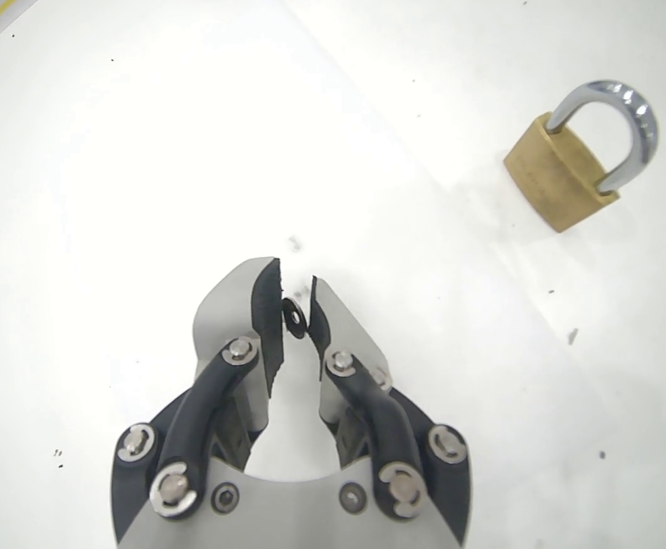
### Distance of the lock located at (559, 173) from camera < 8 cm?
No

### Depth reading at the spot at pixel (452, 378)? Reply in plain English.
The depth is 13.9 cm.

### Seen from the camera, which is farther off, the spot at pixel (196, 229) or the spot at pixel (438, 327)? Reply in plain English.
The more distant is the spot at pixel (196, 229).

